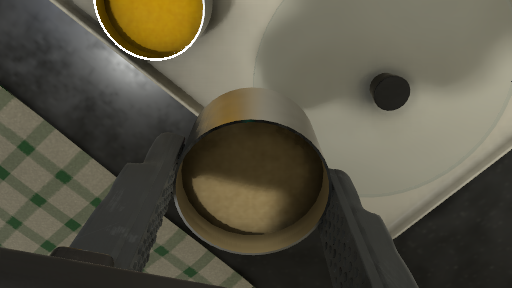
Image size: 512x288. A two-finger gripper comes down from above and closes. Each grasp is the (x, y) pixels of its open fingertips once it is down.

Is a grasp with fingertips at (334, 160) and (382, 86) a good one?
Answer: No

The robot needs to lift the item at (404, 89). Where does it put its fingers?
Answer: [[359, 110], [410, 61]]

